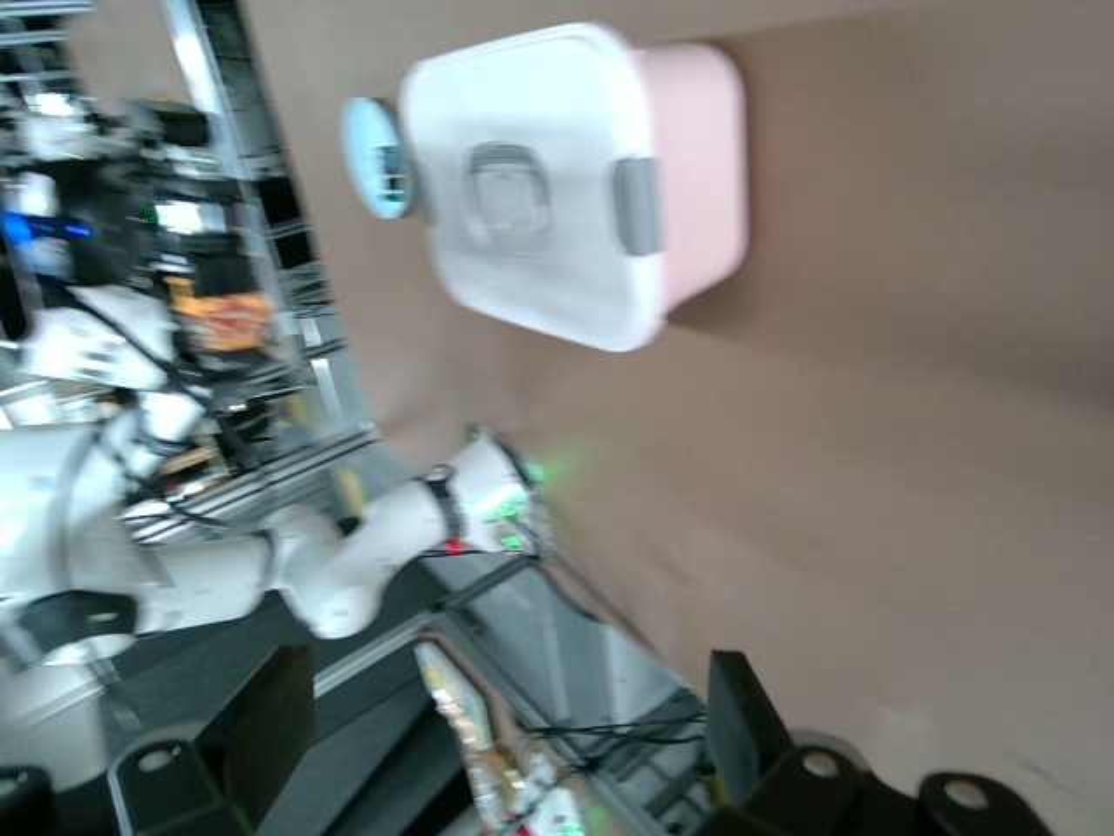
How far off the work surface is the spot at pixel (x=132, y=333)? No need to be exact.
~45 cm.
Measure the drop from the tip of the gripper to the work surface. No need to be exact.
~43 cm.
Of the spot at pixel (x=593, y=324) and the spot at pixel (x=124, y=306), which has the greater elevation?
The spot at pixel (x=124, y=306).
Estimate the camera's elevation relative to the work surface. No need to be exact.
~48 cm.
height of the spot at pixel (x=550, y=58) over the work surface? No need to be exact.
~16 cm.
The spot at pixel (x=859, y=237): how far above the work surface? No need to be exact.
~0 cm.
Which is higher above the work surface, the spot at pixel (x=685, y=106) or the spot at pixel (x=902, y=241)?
The spot at pixel (x=685, y=106).
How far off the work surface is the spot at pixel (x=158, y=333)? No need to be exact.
~44 cm.
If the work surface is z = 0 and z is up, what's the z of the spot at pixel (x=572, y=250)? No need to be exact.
~15 cm.
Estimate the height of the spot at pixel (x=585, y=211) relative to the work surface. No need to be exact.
~15 cm.
